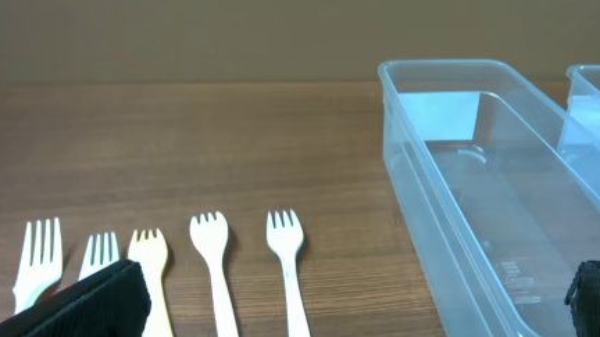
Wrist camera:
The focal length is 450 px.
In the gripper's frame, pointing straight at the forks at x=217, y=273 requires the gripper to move down.
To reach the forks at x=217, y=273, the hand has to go left.
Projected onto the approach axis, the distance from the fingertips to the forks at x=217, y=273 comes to 17.0 cm.
